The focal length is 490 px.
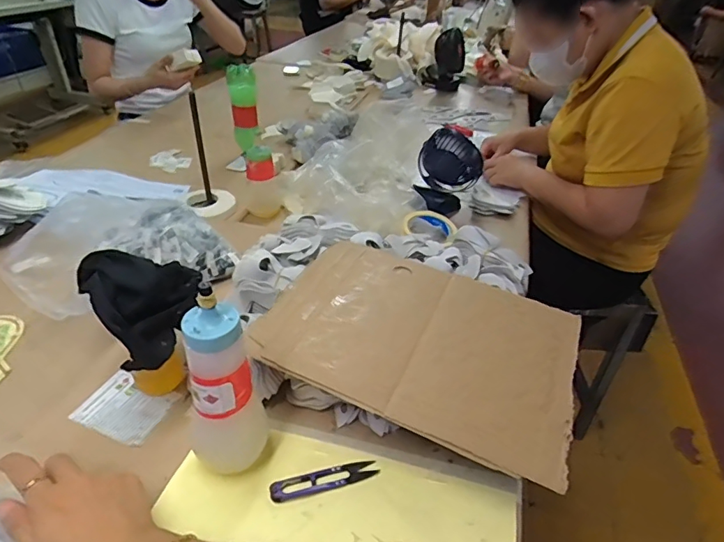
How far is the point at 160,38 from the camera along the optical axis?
1401 mm

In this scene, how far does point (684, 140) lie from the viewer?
85.2 cm

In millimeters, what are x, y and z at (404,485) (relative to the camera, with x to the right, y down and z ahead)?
(40, 202, 460)

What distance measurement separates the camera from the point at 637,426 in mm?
1410

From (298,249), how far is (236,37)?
3.604ft

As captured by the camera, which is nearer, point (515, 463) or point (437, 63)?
point (515, 463)

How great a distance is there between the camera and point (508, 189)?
3.488 ft

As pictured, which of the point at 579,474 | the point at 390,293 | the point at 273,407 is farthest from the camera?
the point at 579,474

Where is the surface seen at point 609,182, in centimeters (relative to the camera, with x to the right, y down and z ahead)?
(41.6, -14.8, 82.0)

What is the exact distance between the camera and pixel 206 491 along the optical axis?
0.445 m

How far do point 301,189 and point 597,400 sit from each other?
100.2 cm

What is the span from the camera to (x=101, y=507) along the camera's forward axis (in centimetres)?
37.3

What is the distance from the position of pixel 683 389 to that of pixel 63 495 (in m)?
1.625

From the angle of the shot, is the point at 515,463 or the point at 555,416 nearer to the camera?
the point at 515,463

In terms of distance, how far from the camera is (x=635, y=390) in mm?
1462

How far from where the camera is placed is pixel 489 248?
700 mm

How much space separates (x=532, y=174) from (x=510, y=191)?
0.082 m

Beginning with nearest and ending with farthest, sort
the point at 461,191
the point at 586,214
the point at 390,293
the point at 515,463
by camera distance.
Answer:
the point at 515,463 → the point at 390,293 → the point at 586,214 → the point at 461,191

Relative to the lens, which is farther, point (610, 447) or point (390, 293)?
point (610, 447)

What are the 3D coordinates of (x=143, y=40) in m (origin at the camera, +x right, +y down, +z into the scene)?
(-0.611, -0.644, 1.367)

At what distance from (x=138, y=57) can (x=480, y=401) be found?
1.377 metres

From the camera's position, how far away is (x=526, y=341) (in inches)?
21.40

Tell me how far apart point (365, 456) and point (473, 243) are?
0.351 meters
